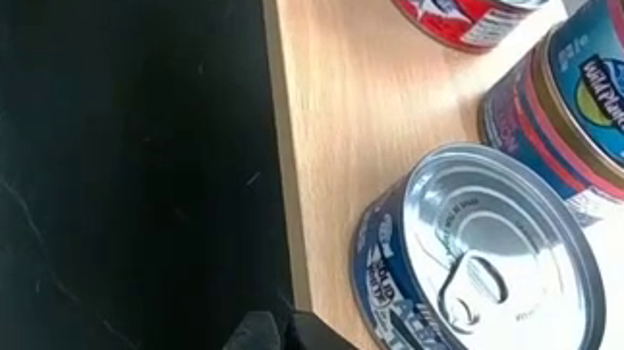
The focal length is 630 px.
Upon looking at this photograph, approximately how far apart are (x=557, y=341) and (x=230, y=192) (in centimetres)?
23.0

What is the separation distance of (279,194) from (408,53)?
0.145 metres

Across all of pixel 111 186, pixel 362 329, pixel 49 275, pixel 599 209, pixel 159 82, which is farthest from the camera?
pixel 159 82

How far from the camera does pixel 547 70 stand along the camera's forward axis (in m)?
0.264

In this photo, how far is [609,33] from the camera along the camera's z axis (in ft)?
0.794

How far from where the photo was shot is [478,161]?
0.231m

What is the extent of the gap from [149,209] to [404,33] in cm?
16.9

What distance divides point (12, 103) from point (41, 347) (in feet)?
0.474

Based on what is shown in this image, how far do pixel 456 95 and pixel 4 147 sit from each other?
0.237 m

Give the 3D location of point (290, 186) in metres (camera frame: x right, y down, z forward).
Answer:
(-0.009, 0.005, 0.233)

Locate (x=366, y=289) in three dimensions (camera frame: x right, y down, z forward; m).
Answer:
(0.017, 0.038, 0.209)

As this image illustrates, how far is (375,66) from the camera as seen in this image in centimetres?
28.5

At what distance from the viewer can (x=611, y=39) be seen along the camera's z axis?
0.241 m

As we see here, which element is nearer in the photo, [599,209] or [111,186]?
[599,209]

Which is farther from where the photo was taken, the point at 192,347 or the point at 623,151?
the point at 192,347

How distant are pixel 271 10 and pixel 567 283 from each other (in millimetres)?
158

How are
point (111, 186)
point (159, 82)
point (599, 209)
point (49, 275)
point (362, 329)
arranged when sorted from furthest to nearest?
point (159, 82)
point (111, 186)
point (49, 275)
point (599, 209)
point (362, 329)

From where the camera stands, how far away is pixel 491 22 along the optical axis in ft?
1.016

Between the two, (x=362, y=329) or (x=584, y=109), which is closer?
(x=362, y=329)

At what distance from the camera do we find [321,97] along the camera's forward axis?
0.258 metres

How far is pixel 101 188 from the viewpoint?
1.148ft

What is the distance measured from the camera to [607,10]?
0.245m

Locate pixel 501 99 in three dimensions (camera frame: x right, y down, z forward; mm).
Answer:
(80, -32, 287)
